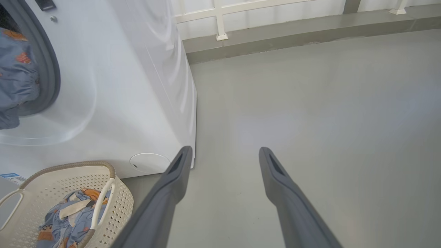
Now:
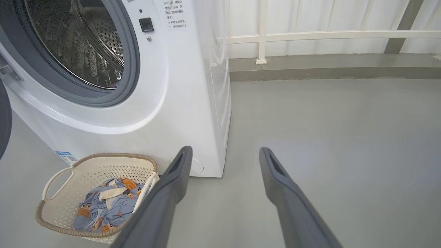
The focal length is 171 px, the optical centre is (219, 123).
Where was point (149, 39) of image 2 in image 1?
[53, 19]
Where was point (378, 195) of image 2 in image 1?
[349, 155]
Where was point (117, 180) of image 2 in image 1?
[77, 193]
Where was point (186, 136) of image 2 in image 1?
[140, 132]
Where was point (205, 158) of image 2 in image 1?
[169, 152]
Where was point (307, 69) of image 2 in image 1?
[270, 39]
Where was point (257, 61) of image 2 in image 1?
[217, 37]
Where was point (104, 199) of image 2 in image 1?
[66, 217]
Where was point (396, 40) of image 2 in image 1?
[352, 0]
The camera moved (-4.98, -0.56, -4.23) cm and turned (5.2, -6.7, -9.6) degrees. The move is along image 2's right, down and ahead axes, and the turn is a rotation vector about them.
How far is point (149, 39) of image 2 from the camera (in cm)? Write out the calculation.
In image 1: (53, 19)
Lens distortion: too large to triangulate
Depth ≈ 29.6 cm
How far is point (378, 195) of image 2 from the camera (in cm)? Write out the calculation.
In image 1: (349, 155)
Lens distortion: too large to triangulate
Depth ≈ 44.3 cm
